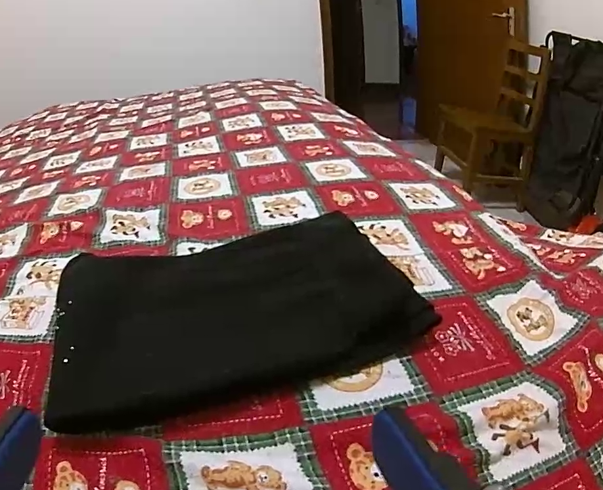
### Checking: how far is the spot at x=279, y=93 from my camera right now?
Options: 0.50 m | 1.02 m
1.02 m

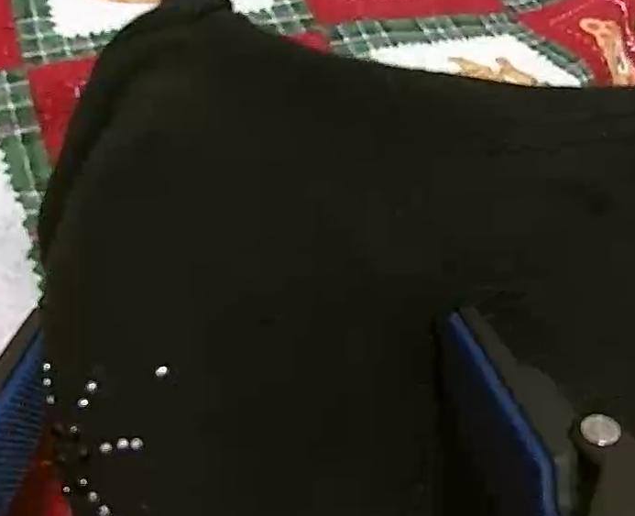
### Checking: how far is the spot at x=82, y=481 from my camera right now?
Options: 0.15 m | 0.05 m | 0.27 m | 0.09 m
0.09 m

